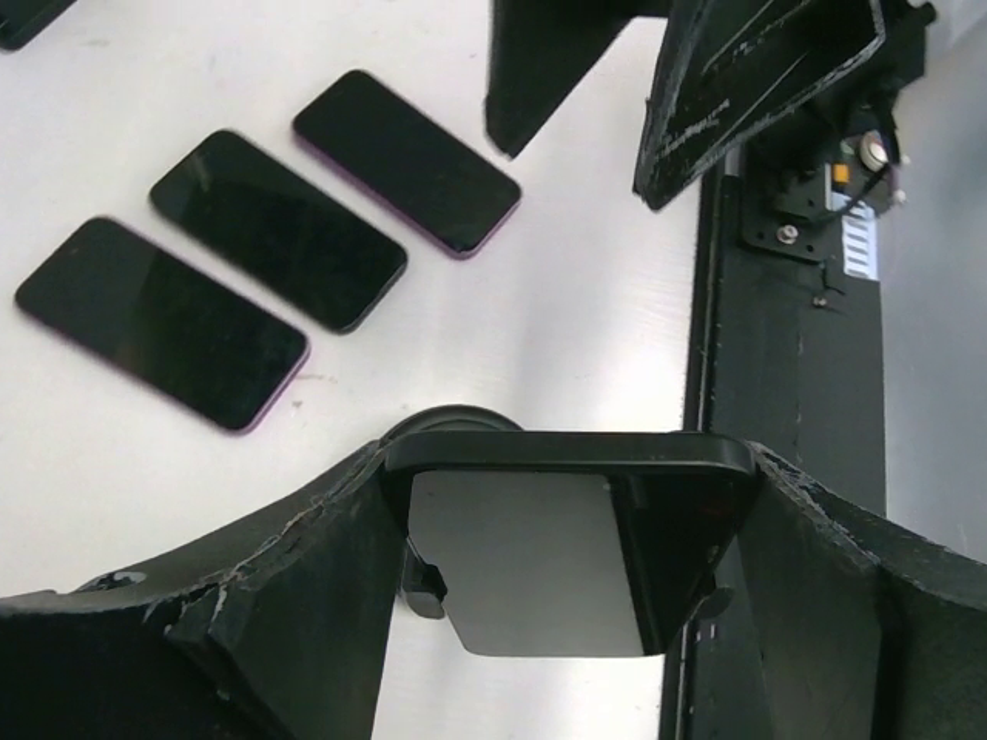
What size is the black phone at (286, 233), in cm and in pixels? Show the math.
True size ≈ 14.8 cm
Edges: (182, 162), (380, 298)
Apparent size = √((380 - 182)² + (298 - 162)²) = 240 px
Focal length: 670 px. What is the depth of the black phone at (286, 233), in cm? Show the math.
Depth = focal length · true size / apparent size = 670 · 14.8 / 240 = 41.3 cm
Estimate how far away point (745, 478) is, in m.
0.121
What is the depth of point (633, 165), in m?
0.487
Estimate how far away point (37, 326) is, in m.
0.364
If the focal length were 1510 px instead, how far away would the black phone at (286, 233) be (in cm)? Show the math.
Depth = focal length · true size / apparent size = 1510 · 14.8 / 240 = 93.1 cm
